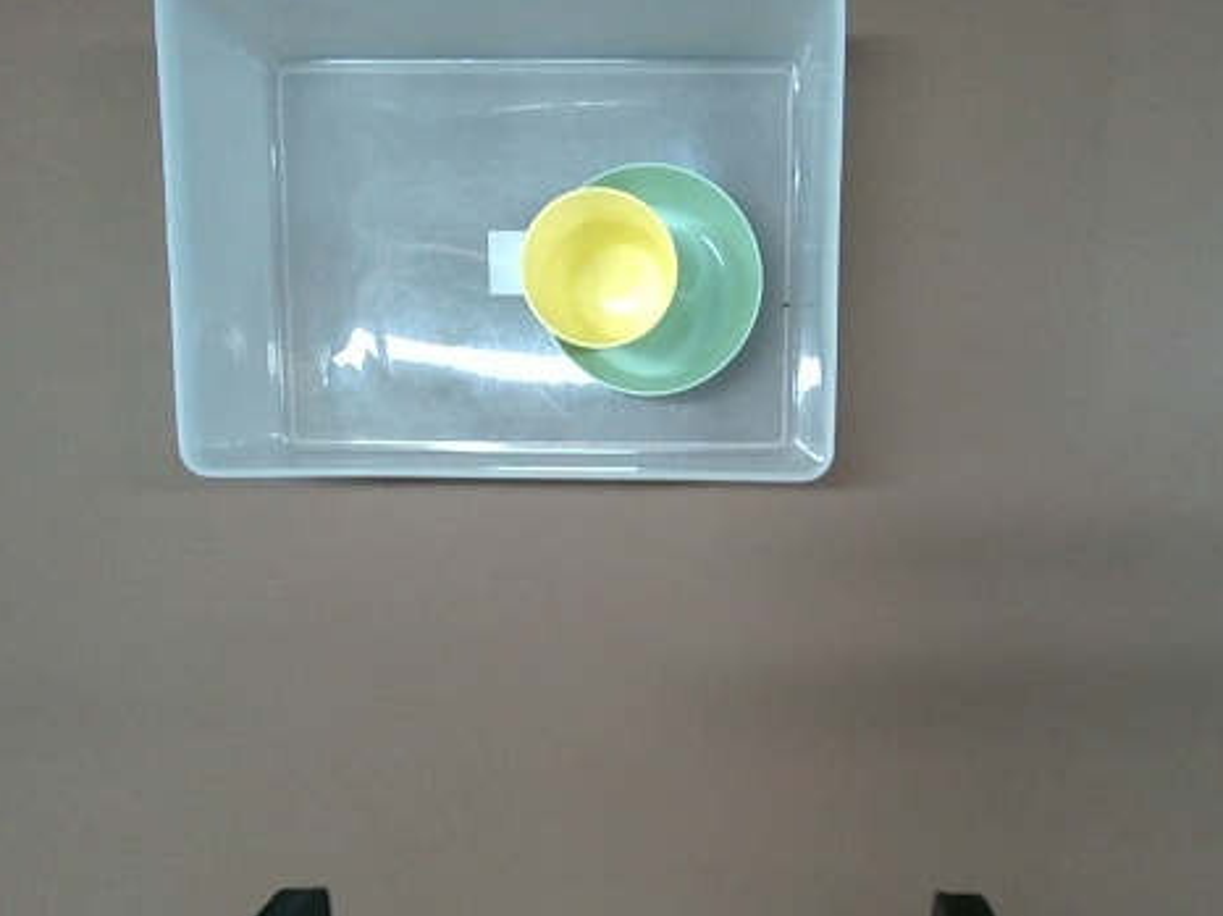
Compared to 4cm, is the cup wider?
yes
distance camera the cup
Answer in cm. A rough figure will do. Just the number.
52
